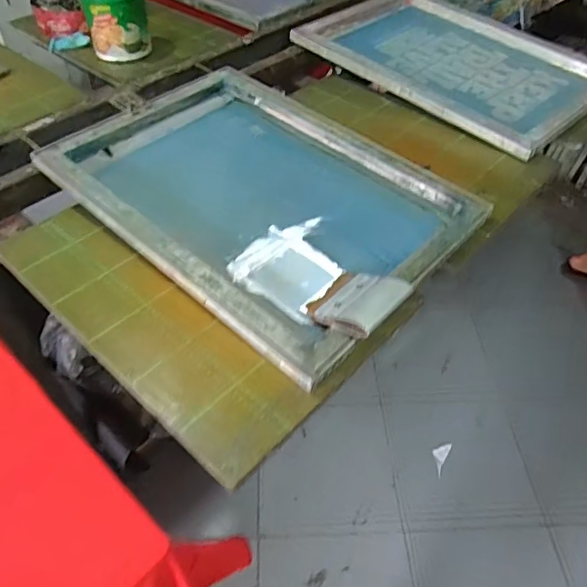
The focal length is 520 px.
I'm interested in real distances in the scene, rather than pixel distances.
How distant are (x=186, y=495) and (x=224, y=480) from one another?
91.5 cm

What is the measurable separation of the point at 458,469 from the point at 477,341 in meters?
0.493

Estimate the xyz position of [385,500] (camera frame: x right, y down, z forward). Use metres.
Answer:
(0.267, 0.603, 1.513)

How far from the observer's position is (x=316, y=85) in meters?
1.238

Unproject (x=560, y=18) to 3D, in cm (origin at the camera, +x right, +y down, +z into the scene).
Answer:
(104.6, -107.5, 203.2)

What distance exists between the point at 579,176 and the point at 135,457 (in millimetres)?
2136

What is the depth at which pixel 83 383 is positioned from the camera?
4.012ft

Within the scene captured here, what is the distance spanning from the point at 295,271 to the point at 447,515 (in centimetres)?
102.0

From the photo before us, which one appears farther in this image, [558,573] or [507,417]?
[507,417]

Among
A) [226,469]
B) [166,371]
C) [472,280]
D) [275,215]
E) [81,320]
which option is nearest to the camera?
[226,469]

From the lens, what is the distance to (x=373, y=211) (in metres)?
0.911

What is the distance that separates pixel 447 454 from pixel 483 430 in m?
0.164

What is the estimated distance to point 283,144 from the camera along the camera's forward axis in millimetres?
1008

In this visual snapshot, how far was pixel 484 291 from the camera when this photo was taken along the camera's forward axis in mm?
1938

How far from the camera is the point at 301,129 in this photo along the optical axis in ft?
3.417

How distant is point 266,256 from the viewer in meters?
0.824

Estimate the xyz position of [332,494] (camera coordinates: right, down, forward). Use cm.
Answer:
(11.5, 59.4, 153.6)

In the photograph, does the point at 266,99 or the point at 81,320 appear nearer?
the point at 81,320

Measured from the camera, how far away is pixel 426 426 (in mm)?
1674

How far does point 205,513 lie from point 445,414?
822 millimetres

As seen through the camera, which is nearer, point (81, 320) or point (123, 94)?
point (81, 320)

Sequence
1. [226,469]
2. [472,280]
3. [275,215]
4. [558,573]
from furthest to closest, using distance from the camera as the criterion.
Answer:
[472,280]
[558,573]
[275,215]
[226,469]

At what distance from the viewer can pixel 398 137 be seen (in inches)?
43.44
